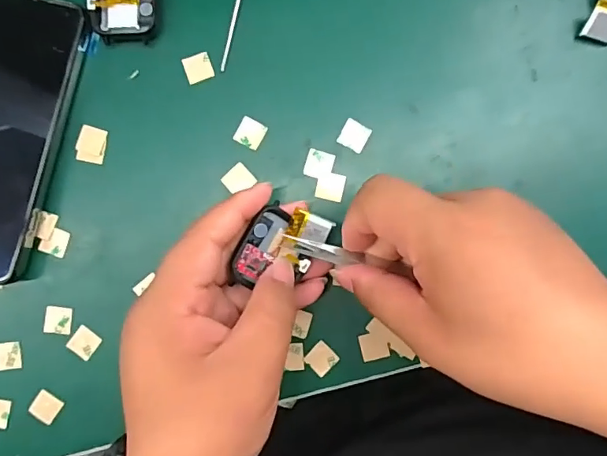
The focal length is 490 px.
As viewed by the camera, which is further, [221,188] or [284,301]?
[221,188]

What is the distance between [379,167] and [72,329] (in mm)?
201

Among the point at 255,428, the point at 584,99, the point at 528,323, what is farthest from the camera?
the point at 584,99

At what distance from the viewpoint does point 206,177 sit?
282 millimetres

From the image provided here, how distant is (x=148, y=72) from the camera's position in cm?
28.6

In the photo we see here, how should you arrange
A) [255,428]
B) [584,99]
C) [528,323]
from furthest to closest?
1. [584,99]
2. [255,428]
3. [528,323]

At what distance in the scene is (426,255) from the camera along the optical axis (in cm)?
19.0

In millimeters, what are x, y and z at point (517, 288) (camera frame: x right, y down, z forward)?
(79, 22, 177)

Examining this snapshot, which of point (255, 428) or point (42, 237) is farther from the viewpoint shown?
point (42, 237)

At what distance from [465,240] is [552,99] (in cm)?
14.3

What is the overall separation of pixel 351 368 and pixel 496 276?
0.421 ft

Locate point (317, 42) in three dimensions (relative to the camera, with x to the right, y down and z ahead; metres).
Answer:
(0.008, -0.108, 0.279)

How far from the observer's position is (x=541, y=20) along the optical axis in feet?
0.89

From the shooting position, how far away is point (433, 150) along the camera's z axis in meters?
0.28

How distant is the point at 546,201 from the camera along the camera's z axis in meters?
0.27

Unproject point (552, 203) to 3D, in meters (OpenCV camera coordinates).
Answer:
(0.142, -0.015, 0.273)

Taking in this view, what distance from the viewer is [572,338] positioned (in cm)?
18.1

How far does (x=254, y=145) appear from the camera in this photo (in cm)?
28.2

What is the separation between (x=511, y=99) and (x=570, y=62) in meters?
0.04

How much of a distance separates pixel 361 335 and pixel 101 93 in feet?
0.67

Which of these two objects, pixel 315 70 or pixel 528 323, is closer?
pixel 528 323

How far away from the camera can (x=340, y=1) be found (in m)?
0.28

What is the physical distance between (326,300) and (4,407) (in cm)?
19.8
